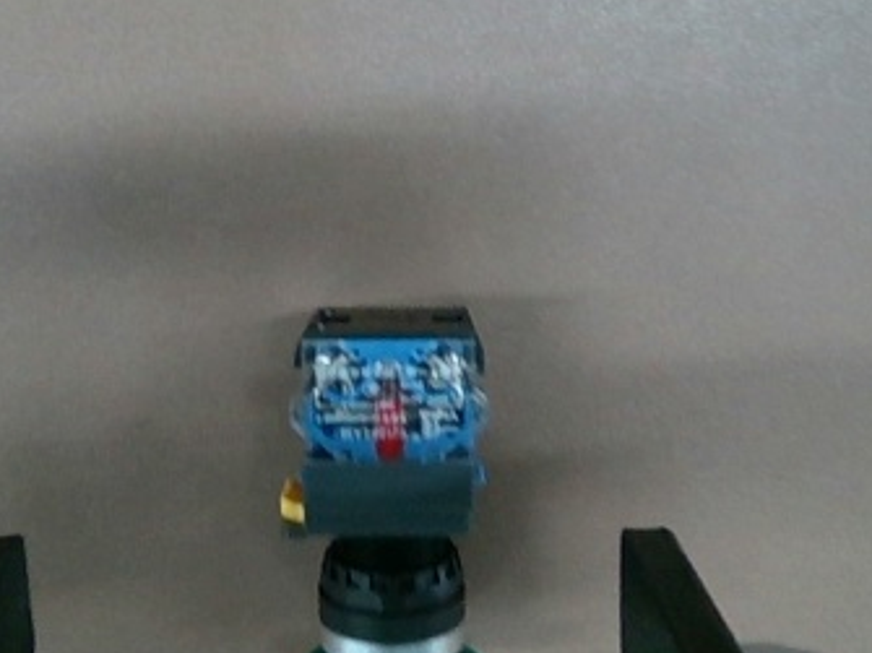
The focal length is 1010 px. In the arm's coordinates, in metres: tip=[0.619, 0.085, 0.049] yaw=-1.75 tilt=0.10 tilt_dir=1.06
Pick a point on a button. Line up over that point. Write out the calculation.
Button: pixel (386, 524)
Where the gripper would land: (342, 498)
Gap right in the image ≈ 0.008 m
Gap up in the image ≈ -0.006 m
Image right, in the arm's axes = (cos(yaw), sin(yaw)) = (cos(-1.75), sin(-1.75)) = (-0.178, -0.984)
Image up, in the arm's axes = (-sin(yaw), cos(yaw)) = (0.984, -0.178)
Move = gap right · image right + gap up · image up = 0.008 · (-0.178, -0.984) + (-0.006) · (0.984, -0.178) = (-0.007, -0.007) m
Target = tip + move = (0.619, 0.085) + (-0.007, -0.007) = (0.612, 0.078) m
Distance to move = √((-0.007)² + (-0.007)²) = 0.010 m
Already lined up (within 0.02 m)? 0.010 < 0.02, so yes
